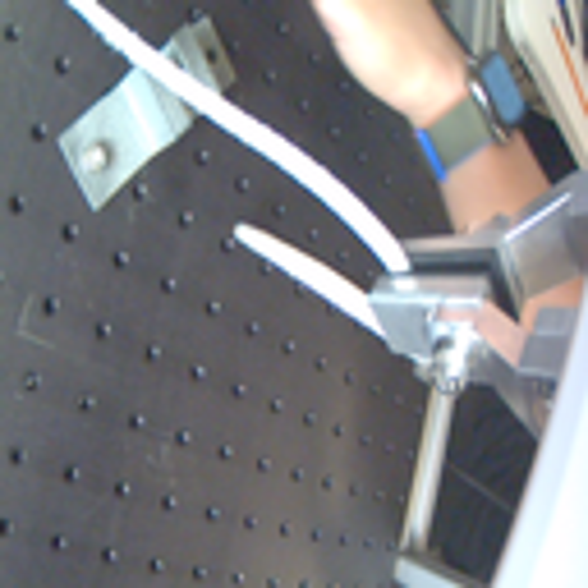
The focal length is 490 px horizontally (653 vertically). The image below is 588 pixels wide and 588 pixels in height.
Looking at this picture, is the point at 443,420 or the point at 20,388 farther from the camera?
the point at 443,420

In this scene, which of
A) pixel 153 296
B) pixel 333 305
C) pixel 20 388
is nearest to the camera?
pixel 20 388

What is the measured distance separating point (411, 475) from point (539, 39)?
15.53 inches

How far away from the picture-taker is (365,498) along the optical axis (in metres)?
0.30

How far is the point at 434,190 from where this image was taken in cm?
34.0

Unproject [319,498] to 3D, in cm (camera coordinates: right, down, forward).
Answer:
(1.7, 8.9, 28.0)

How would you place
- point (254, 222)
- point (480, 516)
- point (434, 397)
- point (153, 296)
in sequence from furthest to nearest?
point (480, 516) → point (434, 397) → point (254, 222) → point (153, 296)

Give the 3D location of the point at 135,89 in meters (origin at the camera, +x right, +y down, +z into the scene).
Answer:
(-0.068, -0.068, 0.200)

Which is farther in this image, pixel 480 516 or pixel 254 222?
pixel 480 516

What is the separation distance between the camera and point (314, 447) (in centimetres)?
27.7

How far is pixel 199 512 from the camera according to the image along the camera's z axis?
233mm

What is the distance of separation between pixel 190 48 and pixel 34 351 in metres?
0.12

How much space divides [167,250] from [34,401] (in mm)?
79

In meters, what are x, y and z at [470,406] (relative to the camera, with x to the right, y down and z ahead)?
(0.178, 0.081, 0.457)

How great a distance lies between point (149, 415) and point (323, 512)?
122 mm

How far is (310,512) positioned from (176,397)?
102mm

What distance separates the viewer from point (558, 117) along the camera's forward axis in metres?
0.53

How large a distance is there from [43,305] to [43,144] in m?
0.05

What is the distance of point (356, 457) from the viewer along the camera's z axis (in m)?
0.30

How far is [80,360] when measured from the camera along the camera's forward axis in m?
0.20

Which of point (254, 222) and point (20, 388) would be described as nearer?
point (20, 388)

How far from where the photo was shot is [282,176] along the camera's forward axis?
0.846 ft

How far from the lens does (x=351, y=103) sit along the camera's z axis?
0.946ft
